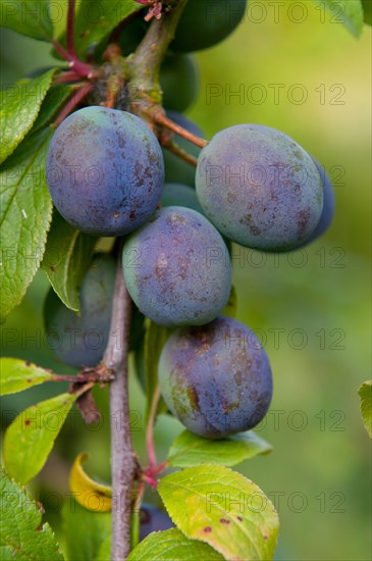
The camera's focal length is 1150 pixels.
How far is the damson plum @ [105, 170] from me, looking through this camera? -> ~258 mm
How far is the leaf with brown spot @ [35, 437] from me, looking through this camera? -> ~298 mm
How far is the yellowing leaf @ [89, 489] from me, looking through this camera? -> ~310 mm
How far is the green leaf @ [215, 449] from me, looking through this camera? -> ~296 mm
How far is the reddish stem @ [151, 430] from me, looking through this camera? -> ~317 mm
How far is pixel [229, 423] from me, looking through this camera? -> ~282 mm
